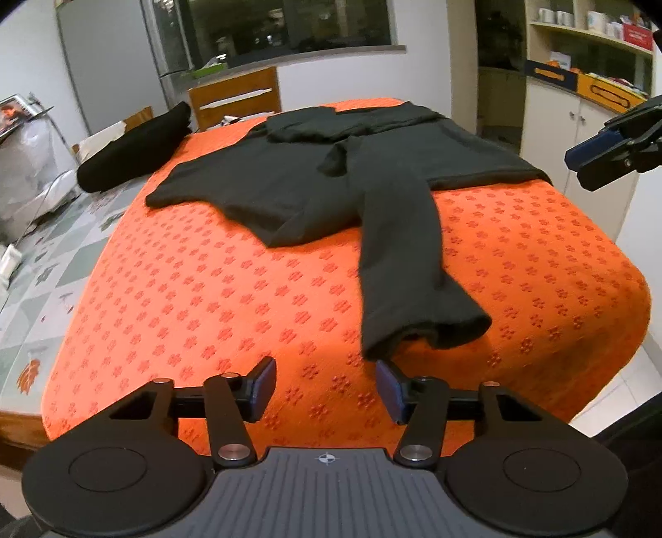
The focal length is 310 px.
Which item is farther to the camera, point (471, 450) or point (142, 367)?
point (142, 367)

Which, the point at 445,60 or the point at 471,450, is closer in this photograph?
the point at 471,450

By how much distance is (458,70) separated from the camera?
173.3 cm

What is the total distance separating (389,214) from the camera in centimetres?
24.4

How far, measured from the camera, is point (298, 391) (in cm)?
17.7

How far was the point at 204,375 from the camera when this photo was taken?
19.0cm

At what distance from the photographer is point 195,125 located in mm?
1273

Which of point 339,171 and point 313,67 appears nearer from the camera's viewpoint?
point 339,171

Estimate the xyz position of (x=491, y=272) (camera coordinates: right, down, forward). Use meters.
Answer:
(0.131, -0.012, 0.223)

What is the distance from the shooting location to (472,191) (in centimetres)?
31.5

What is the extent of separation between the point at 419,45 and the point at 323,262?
2.25m

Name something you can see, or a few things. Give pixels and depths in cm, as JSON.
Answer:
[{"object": "dark sweater", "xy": [290, 182], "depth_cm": 35.9}]

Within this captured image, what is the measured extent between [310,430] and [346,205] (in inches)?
7.80

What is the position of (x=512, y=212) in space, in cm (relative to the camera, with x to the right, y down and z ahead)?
(19.6, -8.0, 27.9)

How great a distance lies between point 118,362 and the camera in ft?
0.67

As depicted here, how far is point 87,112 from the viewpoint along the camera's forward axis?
1.02 metres

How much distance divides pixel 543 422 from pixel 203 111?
1.50 metres

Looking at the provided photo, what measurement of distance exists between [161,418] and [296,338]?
13.8 cm
